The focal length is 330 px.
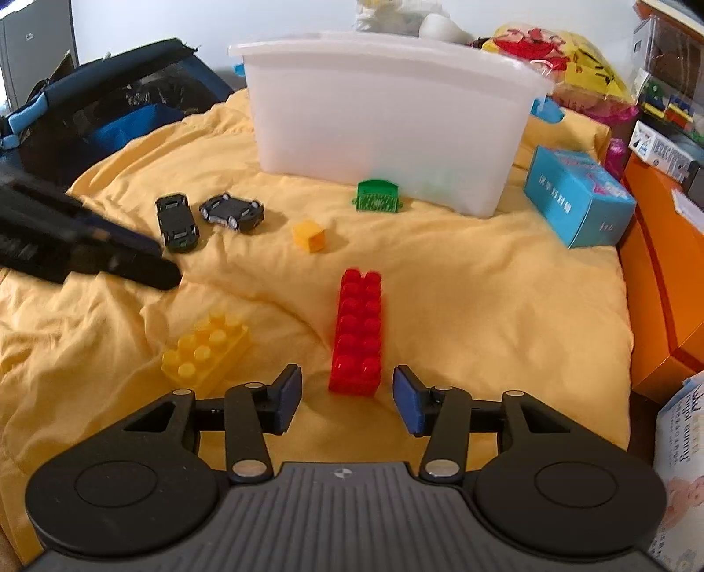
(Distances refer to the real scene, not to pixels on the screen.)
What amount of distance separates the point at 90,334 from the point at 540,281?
331mm

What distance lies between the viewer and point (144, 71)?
0.465 meters

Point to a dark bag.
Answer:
[110,106]

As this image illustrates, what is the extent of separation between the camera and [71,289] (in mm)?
200

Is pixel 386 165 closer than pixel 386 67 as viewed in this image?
No

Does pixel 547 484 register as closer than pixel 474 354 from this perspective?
Yes

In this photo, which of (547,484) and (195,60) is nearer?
(547,484)

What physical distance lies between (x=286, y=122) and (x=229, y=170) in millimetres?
86

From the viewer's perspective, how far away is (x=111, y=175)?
0.317m

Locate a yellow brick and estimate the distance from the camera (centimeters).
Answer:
(205, 350), 15.3 centimeters

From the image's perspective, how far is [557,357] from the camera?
0.575ft

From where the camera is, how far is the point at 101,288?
19.5 centimetres

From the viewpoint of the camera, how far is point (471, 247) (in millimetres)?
246

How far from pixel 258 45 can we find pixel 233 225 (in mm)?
156

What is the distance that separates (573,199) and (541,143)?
4.65 inches

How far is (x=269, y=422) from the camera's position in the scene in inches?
3.78

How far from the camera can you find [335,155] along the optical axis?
27.9 cm

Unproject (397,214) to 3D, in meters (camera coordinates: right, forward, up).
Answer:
(0.041, 0.274, 0.070)

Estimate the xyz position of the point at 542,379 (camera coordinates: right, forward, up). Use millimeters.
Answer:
(115, 167, -49)

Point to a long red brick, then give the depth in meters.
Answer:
[359,332], 0.169 meters

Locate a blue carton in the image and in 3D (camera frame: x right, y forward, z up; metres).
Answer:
[579,200], at (0.212, 0.239, 0.088)

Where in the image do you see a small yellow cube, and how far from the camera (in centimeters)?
(310, 236), 23.1 centimeters

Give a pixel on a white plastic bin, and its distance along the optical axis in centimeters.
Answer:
(387, 115), 23.2 centimeters
